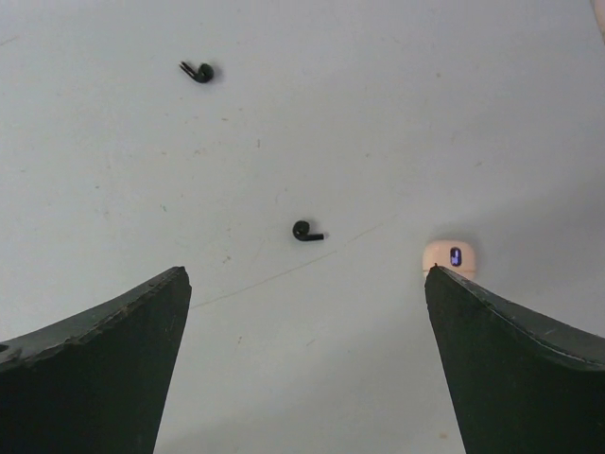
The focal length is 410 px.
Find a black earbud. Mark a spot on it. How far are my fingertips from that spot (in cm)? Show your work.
Where the fingertips would meet: at (307, 275), depth ≈ 14.9 cm
Black earbud: at (203, 75), depth ≈ 36.3 cm
Ahead = object depth − fingertip depth = 36.3 − 14.9 = 21.4 cm
Right of the fingertips ≈ -9.4 cm
Down from the fingertips ≈ -15.5 cm
Total distance = √(ahead² + right² + down²) = √(21.4² + (-9.4)² + (-15.5)²) = 28.0 cm
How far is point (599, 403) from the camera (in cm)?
6.1
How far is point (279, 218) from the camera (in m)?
0.374
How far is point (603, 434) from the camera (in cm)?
6.2
